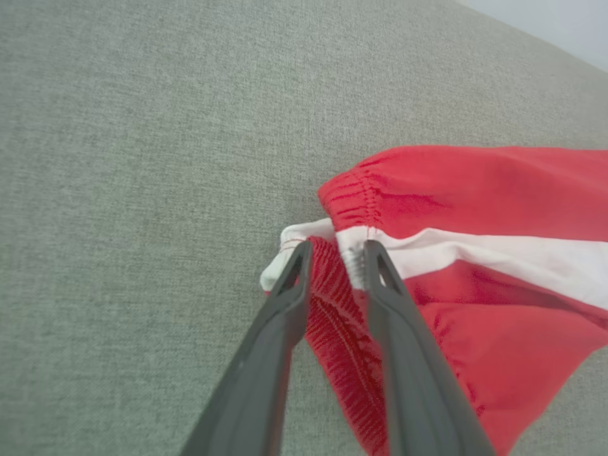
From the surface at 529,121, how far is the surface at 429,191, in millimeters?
173 millimeters

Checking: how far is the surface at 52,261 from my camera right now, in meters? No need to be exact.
0.12 meters

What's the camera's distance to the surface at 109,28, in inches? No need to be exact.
6 inches

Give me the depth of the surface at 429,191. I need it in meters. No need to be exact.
0.15 meters

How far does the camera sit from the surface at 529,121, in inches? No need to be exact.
9 inches

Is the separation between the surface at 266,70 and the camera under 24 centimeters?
yes

